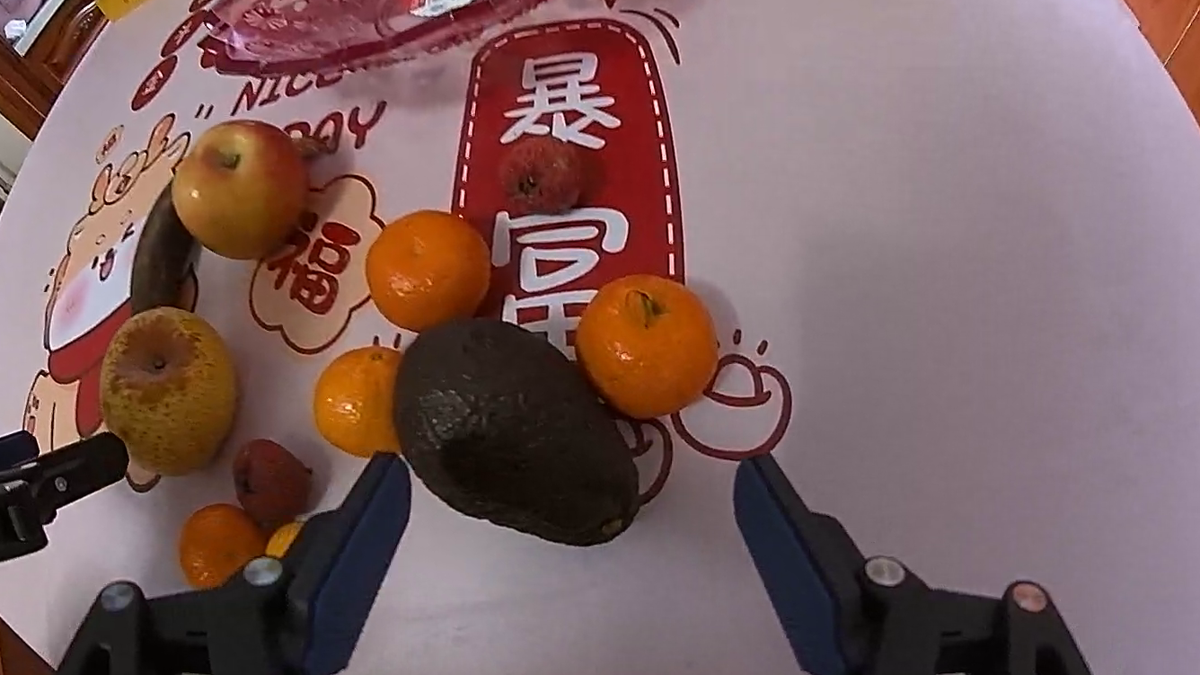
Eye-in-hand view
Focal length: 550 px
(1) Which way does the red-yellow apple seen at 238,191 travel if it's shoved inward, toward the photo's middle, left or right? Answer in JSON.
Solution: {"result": "right"}
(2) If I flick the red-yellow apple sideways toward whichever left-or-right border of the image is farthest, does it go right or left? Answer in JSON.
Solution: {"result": "right"}
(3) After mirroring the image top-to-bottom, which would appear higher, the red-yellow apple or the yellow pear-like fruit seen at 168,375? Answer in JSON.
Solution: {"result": "the yellow pear-like fruit"}
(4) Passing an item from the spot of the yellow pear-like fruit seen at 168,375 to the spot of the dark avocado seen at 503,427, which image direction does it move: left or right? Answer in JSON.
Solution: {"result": "right"}
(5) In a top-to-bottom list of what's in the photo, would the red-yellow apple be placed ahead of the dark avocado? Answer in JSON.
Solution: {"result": "yes"}
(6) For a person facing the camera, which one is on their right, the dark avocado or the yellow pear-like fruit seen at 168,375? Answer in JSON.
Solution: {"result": "the yellow pear-like fruit"}
